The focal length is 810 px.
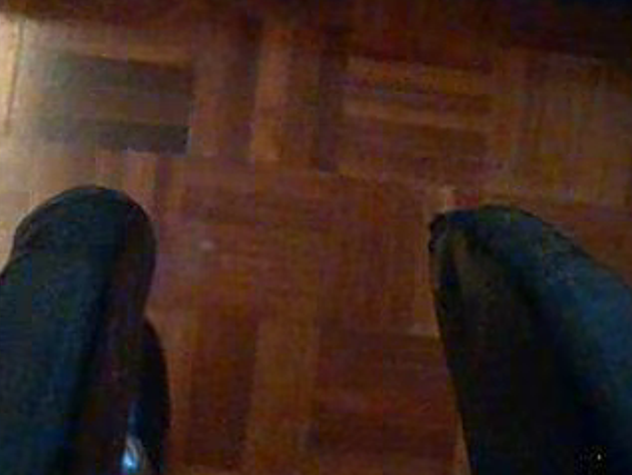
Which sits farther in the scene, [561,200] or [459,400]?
[561,200]

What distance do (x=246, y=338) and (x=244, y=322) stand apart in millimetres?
14

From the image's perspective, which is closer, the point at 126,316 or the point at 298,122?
the point at 126,316

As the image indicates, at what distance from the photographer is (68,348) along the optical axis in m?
0.064

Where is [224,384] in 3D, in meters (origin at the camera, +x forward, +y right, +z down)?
(0.690, -0.079, 0.124)

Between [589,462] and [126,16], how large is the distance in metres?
0.654

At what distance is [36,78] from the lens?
0.655 m

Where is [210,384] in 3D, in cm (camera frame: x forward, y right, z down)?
(68.8, -9.1, 12.4)

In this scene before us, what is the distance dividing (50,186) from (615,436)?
2.133ft

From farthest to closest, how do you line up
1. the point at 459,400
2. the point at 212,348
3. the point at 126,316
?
the point at 212,348 → the point at 459,400 → the point at 126,316

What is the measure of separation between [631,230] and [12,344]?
750 mm

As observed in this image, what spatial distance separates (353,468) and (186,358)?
0.564 ft

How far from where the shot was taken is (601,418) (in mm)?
65

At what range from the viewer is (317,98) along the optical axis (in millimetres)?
689

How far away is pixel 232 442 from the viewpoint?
69.3cm

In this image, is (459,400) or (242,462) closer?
(459,400)

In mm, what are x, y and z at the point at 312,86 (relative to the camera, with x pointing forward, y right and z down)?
(688, -4, -129)

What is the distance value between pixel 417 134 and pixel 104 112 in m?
0.270

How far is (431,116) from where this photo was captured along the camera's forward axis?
70.7 centimetres

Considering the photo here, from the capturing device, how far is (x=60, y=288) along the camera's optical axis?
0.230 feet

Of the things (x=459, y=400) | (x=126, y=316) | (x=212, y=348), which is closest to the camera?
(x=126, y=316)

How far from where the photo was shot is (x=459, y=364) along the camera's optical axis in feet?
0.330

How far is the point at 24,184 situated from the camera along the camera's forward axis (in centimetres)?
65.8
